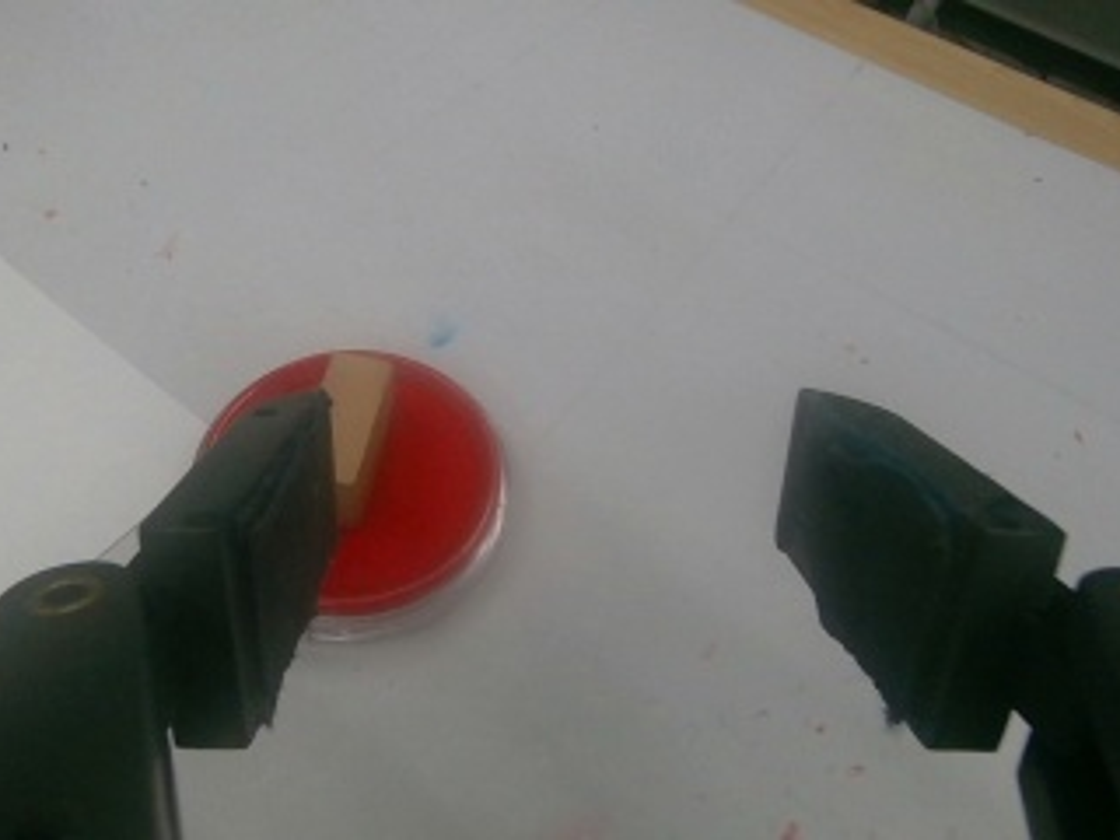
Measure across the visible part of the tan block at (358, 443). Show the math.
Actual span: about 4.1 cm
Edge pixels: (358, 351), (358, 516)
Span in pixels = 516 - 351 = 165 px
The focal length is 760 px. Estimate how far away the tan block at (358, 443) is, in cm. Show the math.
Depth = focal length * actual span / span in pixels = 760 * 4.1 / 165 = 18.9 cm
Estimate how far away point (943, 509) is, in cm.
7.4
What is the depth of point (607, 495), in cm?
21.4
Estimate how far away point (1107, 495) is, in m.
0.233
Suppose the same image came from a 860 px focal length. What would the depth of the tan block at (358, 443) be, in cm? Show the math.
Depth = focal length * actual span / span in pixels = 860 * 4.1 / 165 = 21.4 cm
